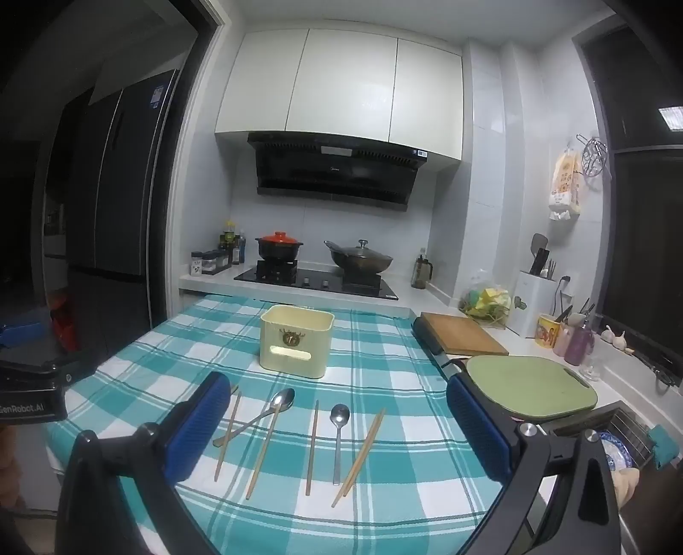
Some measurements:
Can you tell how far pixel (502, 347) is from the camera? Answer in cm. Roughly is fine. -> 66cm
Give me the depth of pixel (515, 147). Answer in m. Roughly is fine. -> 0.84m
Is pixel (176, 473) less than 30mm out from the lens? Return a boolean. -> false
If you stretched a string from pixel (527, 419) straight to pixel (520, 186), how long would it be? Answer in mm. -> 954mm
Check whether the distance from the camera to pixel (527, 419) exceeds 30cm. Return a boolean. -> true
